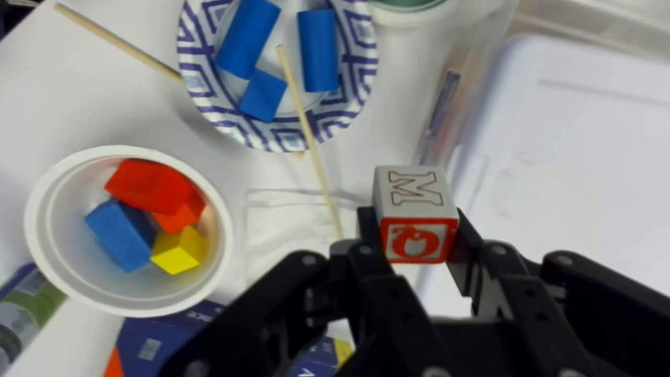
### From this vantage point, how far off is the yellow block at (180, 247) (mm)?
Around 329 millimeters.

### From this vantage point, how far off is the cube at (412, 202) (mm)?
Around 149 millimeters.

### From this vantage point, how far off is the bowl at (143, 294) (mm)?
Around 342 millimeters.

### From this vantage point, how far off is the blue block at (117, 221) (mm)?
Around 322 millimeters.

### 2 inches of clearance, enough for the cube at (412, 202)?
yes

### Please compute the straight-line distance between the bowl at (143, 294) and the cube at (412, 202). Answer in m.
Around 0.293 meters, point to point.

